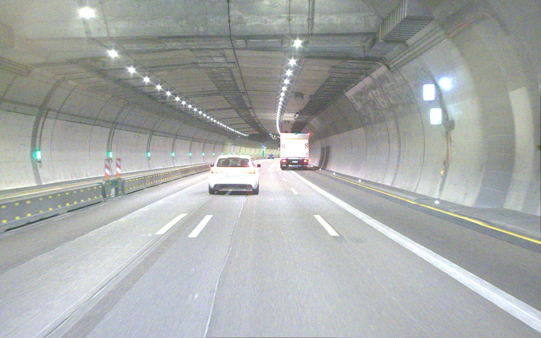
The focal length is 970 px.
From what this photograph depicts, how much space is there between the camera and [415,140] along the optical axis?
39670 mm

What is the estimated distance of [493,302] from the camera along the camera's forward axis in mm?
10041

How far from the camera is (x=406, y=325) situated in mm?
8639

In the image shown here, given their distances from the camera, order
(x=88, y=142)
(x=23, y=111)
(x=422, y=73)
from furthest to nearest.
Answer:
(x=88, y=142), (x=23, y=111), (x=422, y=73)

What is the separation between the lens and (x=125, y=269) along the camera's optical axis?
1265cm

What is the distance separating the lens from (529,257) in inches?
562

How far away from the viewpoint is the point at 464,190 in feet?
93.4

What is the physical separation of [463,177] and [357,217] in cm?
717

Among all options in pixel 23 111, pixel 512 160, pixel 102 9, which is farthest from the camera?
pixel 23 111

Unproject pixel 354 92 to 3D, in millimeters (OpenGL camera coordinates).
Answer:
(4833, 4065, -54279)

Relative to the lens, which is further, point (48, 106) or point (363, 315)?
point (48, 106)

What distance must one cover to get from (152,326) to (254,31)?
23121 millimetres

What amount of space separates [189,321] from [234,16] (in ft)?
73.2

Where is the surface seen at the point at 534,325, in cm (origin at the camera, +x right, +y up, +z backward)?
(239, -144, -871)

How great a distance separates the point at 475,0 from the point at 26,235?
1217 cm

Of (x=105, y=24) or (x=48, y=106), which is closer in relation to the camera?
(x=105, y=24)

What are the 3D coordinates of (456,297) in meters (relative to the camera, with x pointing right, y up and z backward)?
(2.01, -1.41, -10.33)

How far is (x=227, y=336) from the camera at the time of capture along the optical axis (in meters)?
8.04

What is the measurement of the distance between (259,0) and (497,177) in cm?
936

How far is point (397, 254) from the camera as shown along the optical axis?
1477 cm

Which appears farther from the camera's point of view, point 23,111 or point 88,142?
point 88,142

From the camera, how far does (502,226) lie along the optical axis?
797 inches

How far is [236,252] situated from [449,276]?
4028 mm
